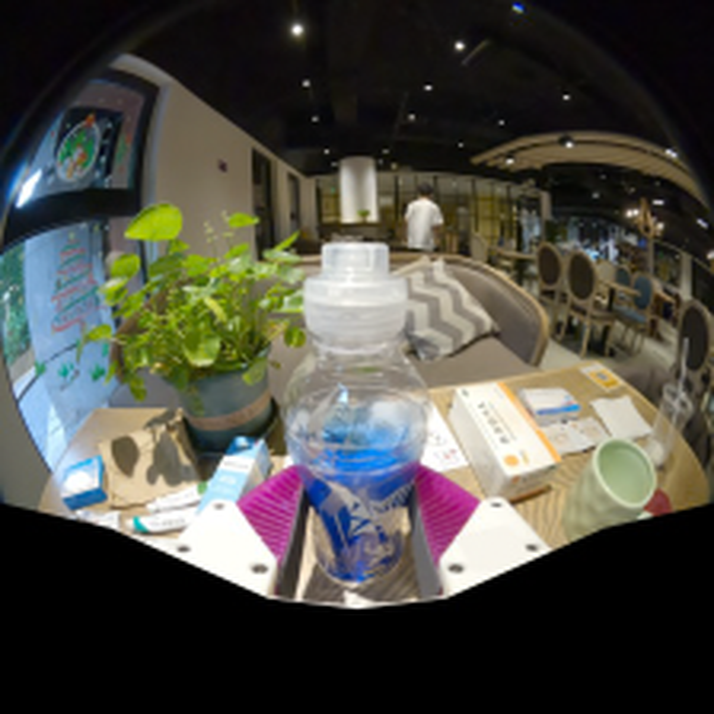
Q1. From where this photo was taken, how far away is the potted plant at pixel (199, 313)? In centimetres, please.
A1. 23.7

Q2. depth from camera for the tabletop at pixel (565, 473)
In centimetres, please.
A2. 24.4

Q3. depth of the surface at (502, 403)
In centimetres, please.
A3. 31.0

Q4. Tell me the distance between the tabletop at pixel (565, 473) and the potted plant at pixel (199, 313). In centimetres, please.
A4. 44.9

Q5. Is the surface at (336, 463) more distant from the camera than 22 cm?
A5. no

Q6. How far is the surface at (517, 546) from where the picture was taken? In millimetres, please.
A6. 63

